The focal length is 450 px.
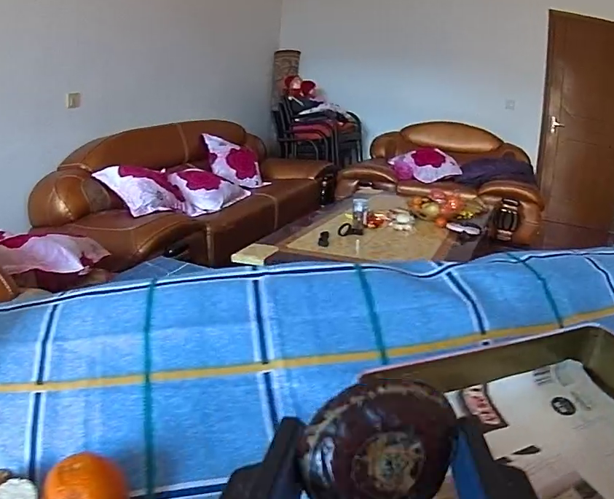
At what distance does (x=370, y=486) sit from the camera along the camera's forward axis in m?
0.093

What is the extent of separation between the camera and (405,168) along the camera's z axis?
3349mm

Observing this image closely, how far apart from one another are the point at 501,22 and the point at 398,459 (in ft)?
14.530

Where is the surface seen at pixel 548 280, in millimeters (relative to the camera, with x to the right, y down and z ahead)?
(205, 22, 339)

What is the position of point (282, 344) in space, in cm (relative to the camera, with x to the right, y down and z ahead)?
(-1.6, 6.2, 28.7)

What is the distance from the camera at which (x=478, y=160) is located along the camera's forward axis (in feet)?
11.072

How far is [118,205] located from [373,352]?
2.137 m

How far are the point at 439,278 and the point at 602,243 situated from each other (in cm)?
381.9

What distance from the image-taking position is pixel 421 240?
5.462ft

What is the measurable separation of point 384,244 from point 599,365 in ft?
4.443

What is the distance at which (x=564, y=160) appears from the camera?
3.673 metres

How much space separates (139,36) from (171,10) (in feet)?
1.275

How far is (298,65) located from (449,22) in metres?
1.536

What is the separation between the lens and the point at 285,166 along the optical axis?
11.369 ft

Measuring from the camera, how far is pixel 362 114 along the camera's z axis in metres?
4.210

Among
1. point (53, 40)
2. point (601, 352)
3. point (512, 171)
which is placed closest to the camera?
point (601, 352)

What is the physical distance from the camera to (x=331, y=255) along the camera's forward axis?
151.2cm

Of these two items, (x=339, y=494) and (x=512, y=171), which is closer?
(x=339, y=494)

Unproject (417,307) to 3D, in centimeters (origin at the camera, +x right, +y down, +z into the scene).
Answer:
(8.0, 4.2, 31.3)

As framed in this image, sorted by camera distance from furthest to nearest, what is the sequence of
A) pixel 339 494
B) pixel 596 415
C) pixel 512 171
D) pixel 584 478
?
pixel 512 171 → pixel 596 415 → pixel 584 478 → pixel 339 494

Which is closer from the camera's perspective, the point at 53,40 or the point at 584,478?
the point at 584,478

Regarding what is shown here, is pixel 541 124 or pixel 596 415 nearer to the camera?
pixel 596 415

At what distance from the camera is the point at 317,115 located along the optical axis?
3.858 metres
